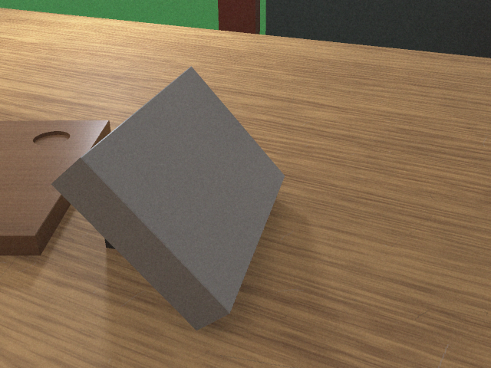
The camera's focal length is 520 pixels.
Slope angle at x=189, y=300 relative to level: 90 degrees
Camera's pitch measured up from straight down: 61 degrees
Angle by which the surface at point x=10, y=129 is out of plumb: 90 degrees
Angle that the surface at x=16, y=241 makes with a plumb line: 0 degrees
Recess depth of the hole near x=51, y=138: 0.4cm
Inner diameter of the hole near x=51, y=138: 3.3cm
